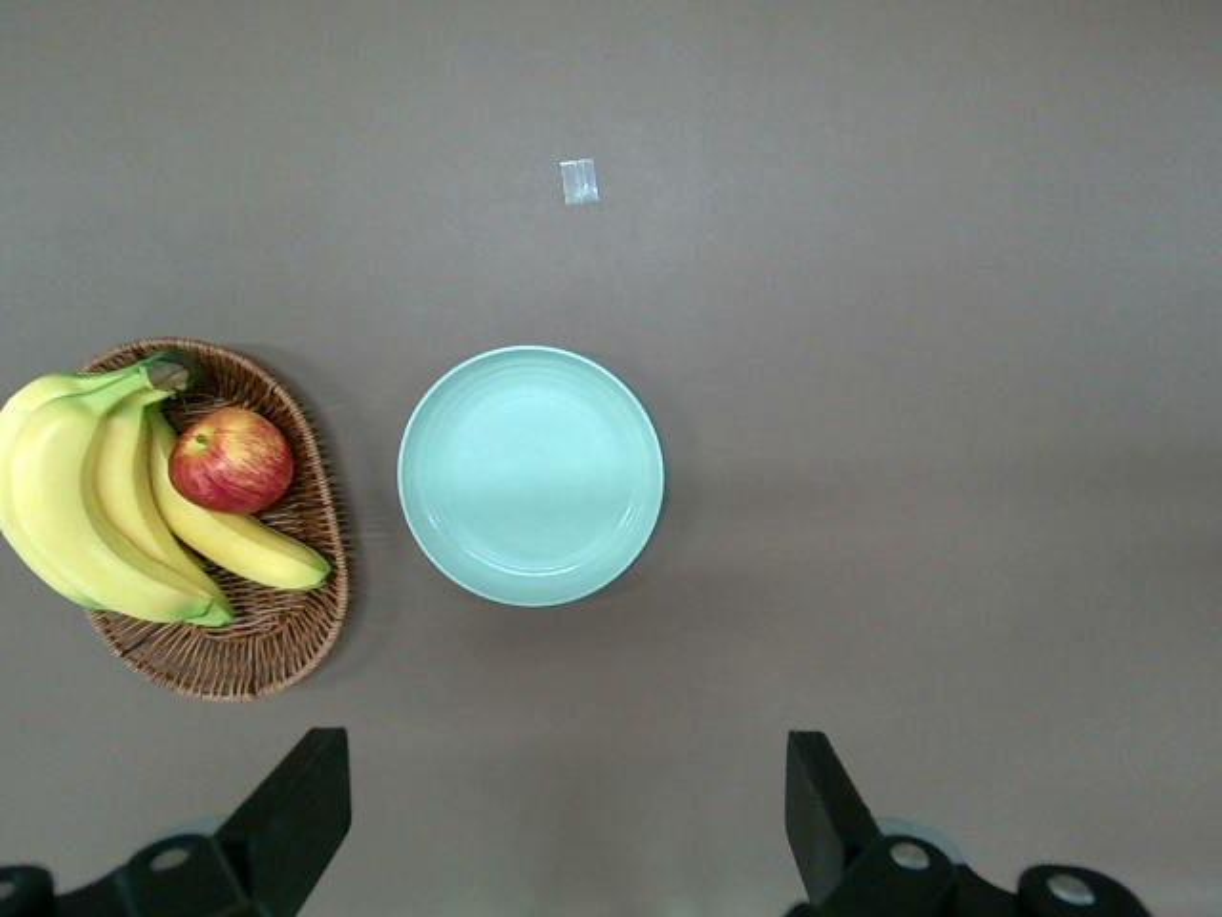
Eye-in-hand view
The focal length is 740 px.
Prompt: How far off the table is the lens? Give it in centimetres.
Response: 56.4 centimetres

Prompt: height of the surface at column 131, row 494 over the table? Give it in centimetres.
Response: 7.8 centimetres

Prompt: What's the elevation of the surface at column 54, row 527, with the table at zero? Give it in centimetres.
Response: 11.8 centimetres

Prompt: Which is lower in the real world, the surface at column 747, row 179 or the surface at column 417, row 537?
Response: the surface at column 747, row 179

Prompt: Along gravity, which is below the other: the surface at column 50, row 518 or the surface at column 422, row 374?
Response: the surface at column 422, row 374

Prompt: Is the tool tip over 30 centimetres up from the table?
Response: yes

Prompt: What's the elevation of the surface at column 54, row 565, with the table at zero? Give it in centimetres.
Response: 11.4 centimetres

